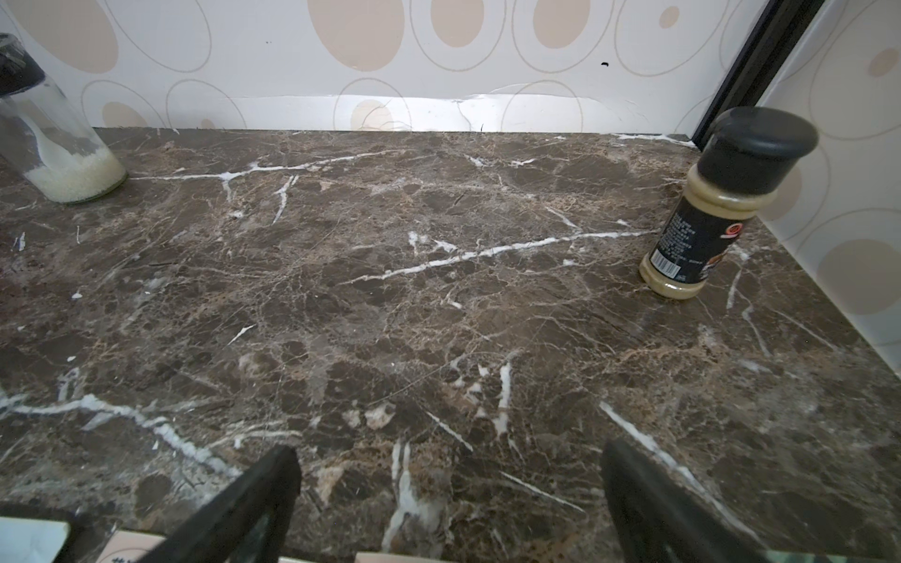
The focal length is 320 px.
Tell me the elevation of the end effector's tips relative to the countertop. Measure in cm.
about 7.2cm
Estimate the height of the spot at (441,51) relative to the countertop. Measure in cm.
about 6.1cm
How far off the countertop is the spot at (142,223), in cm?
about 0.0cm
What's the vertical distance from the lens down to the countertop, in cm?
about 17.7cm
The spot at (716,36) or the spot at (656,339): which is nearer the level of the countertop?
the spot at (656,339)
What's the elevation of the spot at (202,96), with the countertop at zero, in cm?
about 1.5cm
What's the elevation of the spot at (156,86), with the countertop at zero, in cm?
about 2.7cm
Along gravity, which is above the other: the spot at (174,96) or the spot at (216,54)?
the spot at (216,54)
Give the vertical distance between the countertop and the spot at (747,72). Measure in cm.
about 5.5cm
